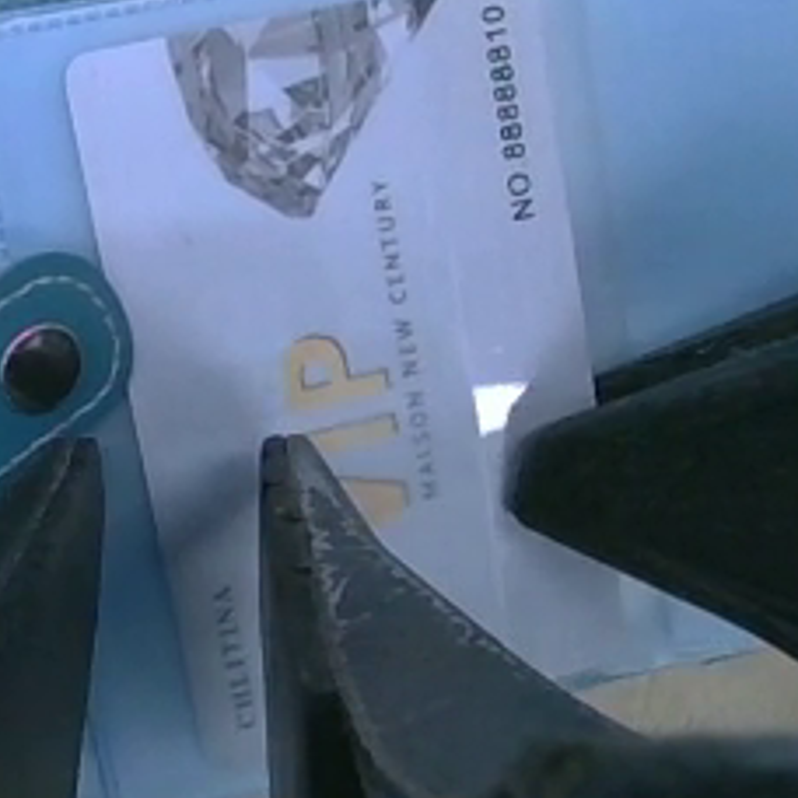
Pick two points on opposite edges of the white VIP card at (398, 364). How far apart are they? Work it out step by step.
Physical size ≈ 5.4 cm
Edge pixels: (134, 416), (584, 328)
Size in pixels = √((584 - 134)² + (416 - 328)²) = 459 px
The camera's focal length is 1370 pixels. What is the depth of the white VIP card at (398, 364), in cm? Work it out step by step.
Distance = focal length × physical size / size in pixels = 1370 × 5.4 / 459 = 16.1 cm
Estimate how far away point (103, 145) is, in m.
0.146
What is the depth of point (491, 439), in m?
0.160
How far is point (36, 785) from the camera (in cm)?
9.9
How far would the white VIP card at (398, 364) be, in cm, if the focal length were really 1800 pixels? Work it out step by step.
Distance = focal length × physical size / size in pixels = 1800 × 5.4 / 459 = 21.2 cm
